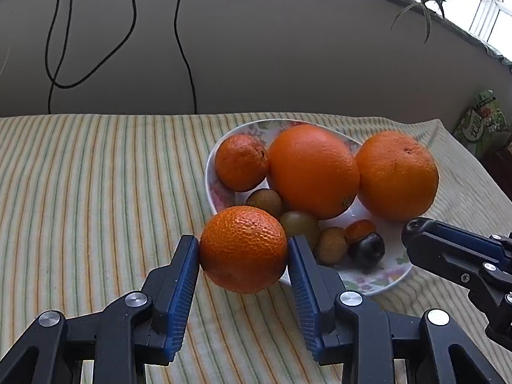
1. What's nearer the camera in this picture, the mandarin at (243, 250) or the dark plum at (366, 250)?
the mandarin
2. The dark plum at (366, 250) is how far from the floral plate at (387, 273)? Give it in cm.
2.4 cm
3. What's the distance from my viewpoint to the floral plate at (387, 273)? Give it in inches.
6.9 in
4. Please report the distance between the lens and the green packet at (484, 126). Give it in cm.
63.4 cm
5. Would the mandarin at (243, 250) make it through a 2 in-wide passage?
yes
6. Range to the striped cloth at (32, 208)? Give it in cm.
18.3 cm
